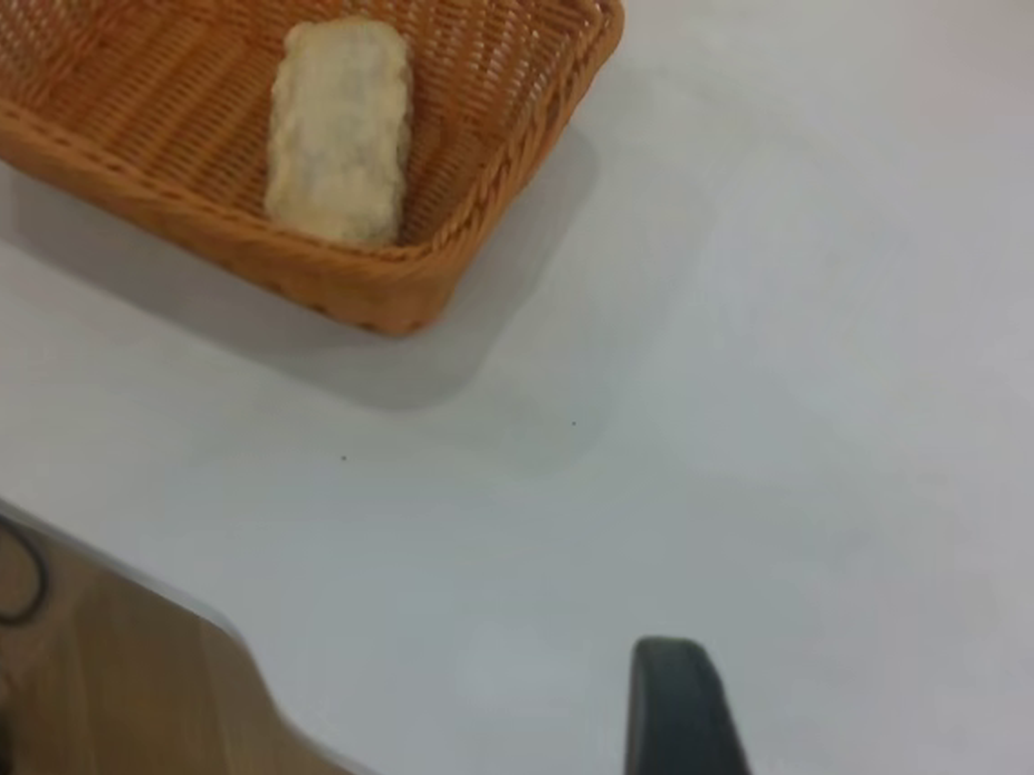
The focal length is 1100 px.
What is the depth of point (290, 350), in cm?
49.1
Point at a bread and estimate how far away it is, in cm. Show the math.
Position in the image: (339, 122)
Edge pixels: (270, 124), (409, 134)
Span in the image = √((409 - 270)² + (134 - 124)²) = 139 px
Physical span ≈ 6.2 cm
Depth = focal length · physical span / span in the image = 1100 · 6.2 / 139 = 49.1 cm
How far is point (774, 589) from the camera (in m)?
0.448
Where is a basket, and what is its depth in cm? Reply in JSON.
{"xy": [131, 104], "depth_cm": 54.8}
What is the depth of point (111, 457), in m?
0.460
